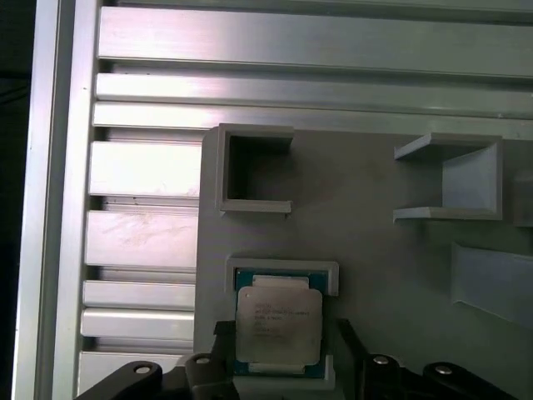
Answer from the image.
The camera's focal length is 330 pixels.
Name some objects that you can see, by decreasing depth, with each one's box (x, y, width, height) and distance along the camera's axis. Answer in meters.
1. gray plastic bracket: [513, 171, 20, 57], 0.181 m
2. gray plastic bracket: [225, 258, 114, 39], 0.169 m
3. silver computer processor: [236, 286, 86, 84], 0.165 m
4. gray plastic bracket: [213, 124, 81, 90], 0.161 m
5. gray plastic bracket: [393, 133, 110, 88], 0.158 m
6. gray plastic bracket: [451, 244, 82, 85], 0.151 m

